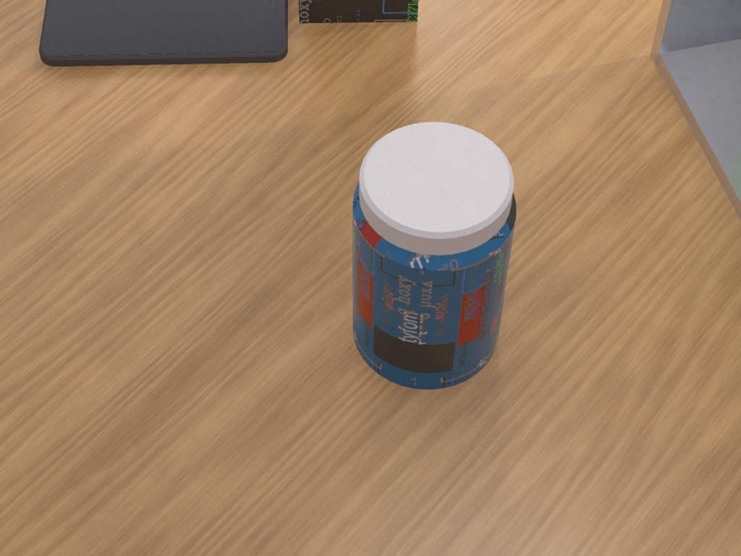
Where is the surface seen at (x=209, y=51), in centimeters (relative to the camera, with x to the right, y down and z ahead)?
(-9.3, -13.1, 79.5)

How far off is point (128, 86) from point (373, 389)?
0.248 metres

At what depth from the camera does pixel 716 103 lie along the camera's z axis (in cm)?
77.3

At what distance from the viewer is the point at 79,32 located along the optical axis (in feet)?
2.636

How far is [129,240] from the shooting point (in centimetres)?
72.1

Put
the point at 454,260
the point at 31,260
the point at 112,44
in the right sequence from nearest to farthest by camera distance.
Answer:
the point at 454,260
the point at 31,260
the point at 112,44

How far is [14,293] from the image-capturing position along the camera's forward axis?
700mm

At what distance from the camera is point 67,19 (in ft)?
2.657

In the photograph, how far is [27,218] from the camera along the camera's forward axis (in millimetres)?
730

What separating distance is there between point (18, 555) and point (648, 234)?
1.169 feet

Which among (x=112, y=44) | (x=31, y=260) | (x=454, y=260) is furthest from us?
(x=112, y=44)

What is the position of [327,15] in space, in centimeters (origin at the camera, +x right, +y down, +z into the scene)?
(-2.6, -15.6, 81.7)

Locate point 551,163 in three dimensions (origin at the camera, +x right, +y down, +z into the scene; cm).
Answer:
(9.9, -6.3, 75.7)

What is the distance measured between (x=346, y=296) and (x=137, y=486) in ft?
0.474

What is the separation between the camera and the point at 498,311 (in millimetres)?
644

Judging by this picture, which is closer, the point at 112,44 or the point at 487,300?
the point at 487,300

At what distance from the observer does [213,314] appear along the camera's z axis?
2.275ft

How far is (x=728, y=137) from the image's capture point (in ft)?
2.483

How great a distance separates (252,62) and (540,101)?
0.168m

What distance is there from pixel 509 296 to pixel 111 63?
274 millimetres

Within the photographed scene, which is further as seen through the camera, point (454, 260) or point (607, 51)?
point (607, 51)

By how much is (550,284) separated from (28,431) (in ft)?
0.883
